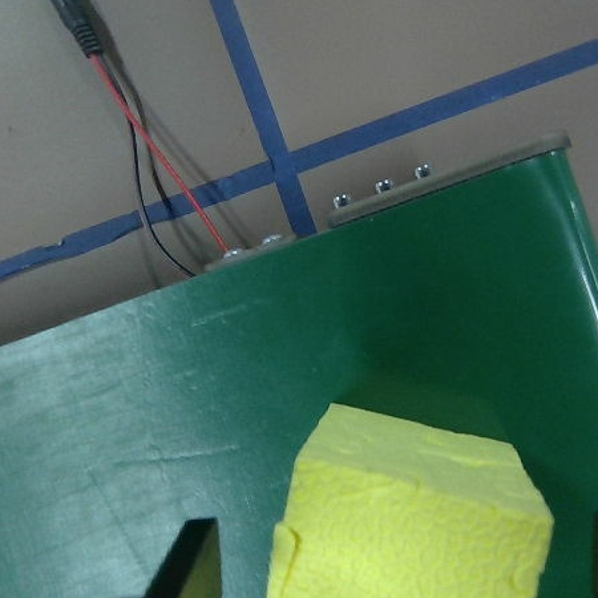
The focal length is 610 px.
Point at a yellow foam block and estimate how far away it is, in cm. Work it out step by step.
Location: (416, 524)
Opposite edges: (286, 510), (543, 567)
Apparent size = √((543 − 286)² + (567 − 510)²) = 263 px
Physical size ≈ 6.4 cm
Distance = focal length × physical size / apparent size = 610 × 6.4 / 263 = 14.8 cm
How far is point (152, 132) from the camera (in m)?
0.27
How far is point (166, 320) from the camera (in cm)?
20.1
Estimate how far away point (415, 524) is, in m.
0.15
